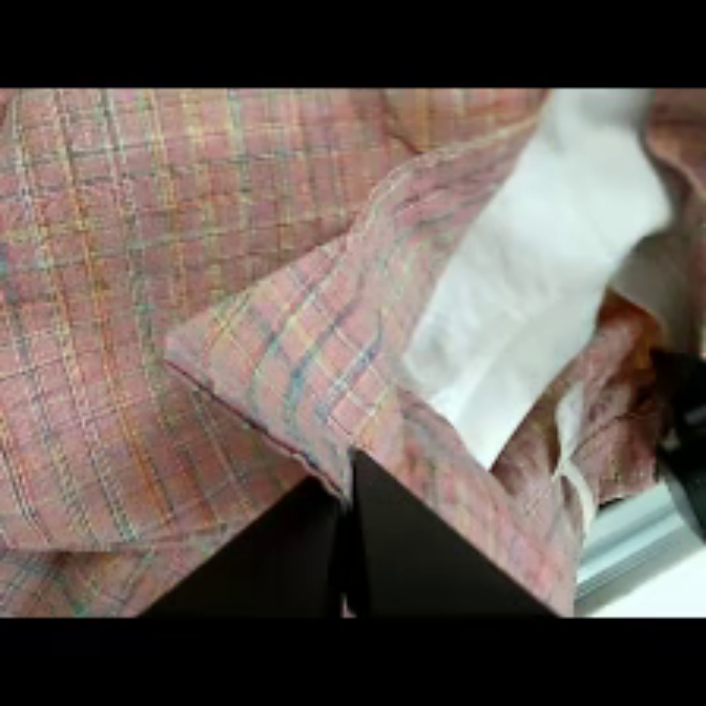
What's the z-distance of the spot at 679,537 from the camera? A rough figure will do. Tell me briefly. It's 39 cm away.
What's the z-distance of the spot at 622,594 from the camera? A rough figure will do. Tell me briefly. It's 38 cm away.
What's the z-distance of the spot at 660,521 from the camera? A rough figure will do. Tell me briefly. It's 38 cm away.
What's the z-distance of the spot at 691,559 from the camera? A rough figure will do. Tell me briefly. It's 39 cm away.
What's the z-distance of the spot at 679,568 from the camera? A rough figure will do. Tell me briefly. It's 39 cm away.
